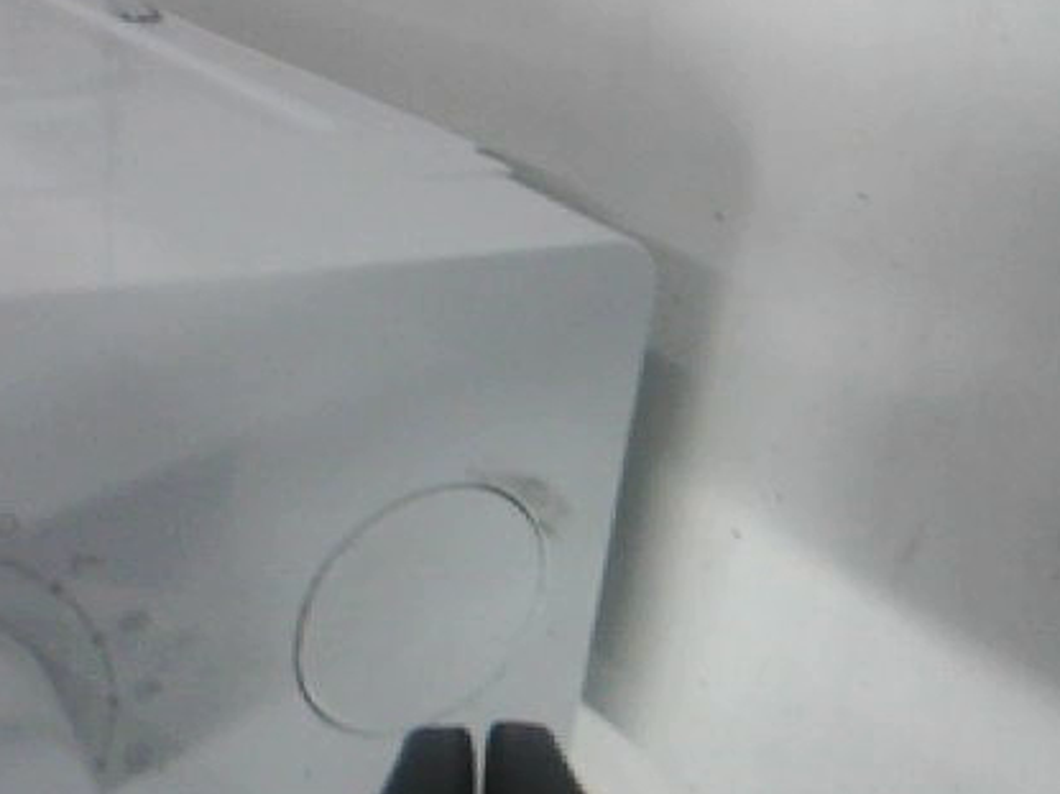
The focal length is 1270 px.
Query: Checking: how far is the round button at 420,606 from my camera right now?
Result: Around 6 in
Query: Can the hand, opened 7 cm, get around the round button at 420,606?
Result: Yep
